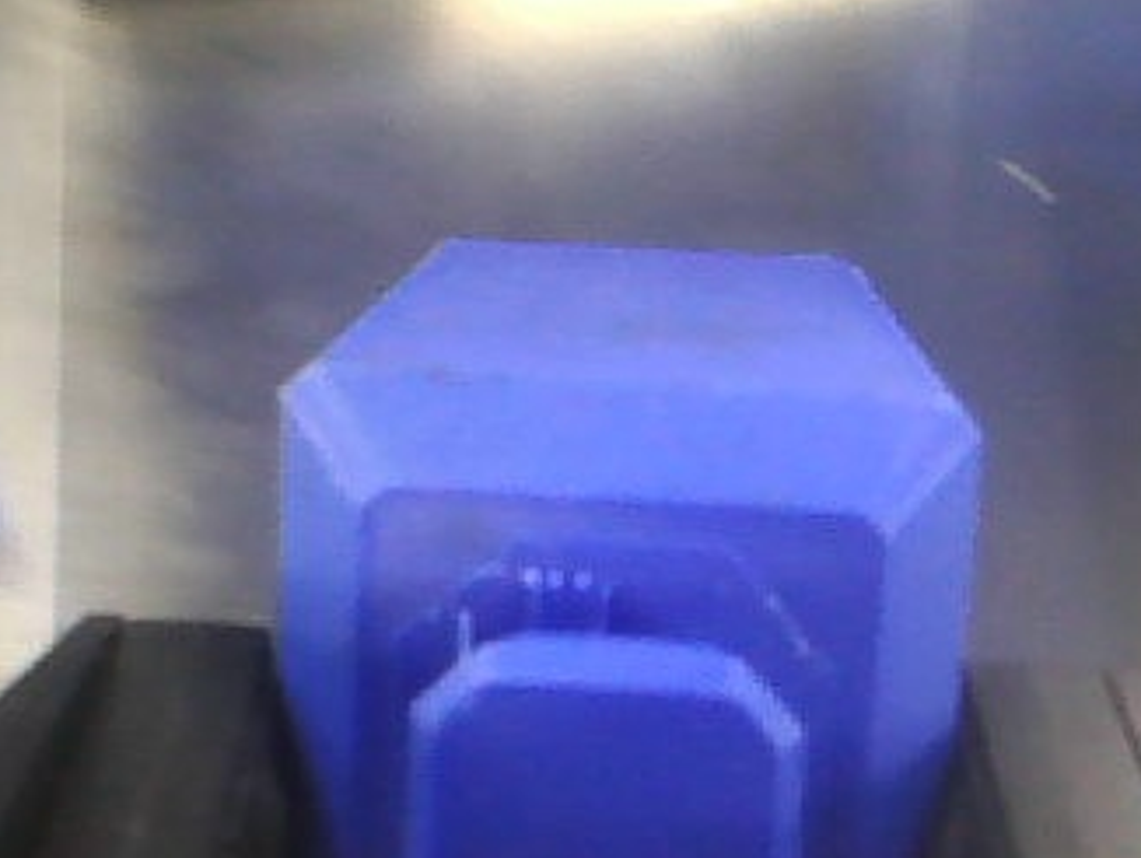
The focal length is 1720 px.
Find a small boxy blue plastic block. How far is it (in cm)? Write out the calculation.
Location: (624, 579)
Edge pixels: (282, 621), (960, 650)
Size in pixels = √((960 - 282)² + (650 - 621)²) = 679 px
Real size ≈ 4.2 cm
Distance = focal length · real size / size in pixels = 1720 · 4.2 / 679 = 10.6 cm
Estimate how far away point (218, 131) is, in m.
0.438
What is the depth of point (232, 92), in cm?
44.6
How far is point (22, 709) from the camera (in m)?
0.099
